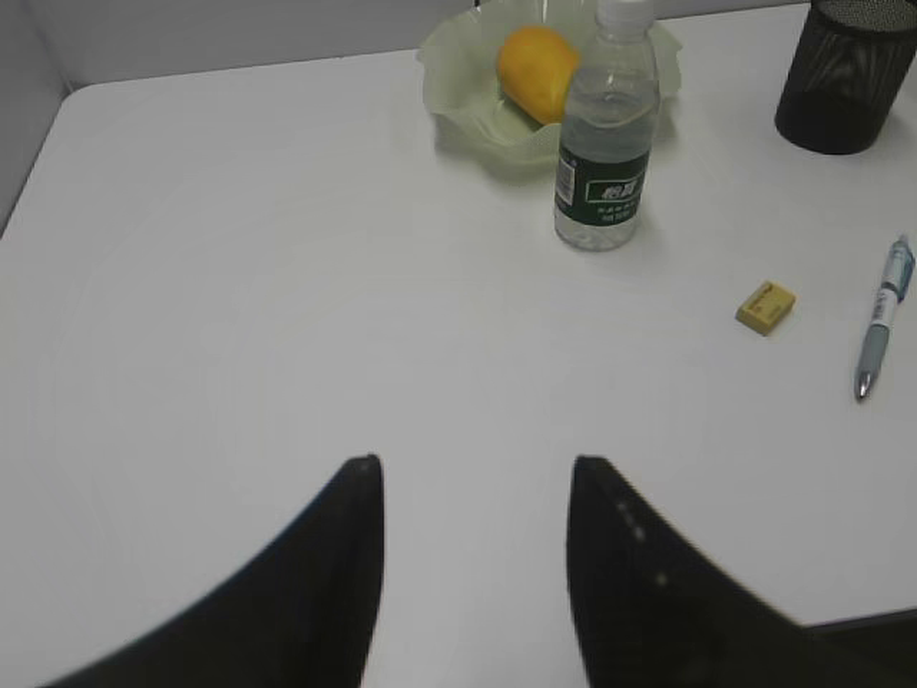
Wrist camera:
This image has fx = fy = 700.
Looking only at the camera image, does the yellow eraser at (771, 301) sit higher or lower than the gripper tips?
Higher.
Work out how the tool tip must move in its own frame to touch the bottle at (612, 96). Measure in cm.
8.5 centimeters to the right, 4.9 centimeters up, 33.5 centimeters forward.
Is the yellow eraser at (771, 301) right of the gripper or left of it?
Right.
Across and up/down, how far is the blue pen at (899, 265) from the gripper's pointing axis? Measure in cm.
28.0 centimeters to the right, 5.7 centimeters down.
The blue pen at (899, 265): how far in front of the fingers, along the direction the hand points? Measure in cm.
34.5 centimeters.
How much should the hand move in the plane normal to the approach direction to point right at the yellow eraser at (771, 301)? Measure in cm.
19.1 centimeters to the right, 7.3 centimeters down.
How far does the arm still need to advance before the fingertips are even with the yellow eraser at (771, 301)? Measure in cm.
32.2 centimeters.
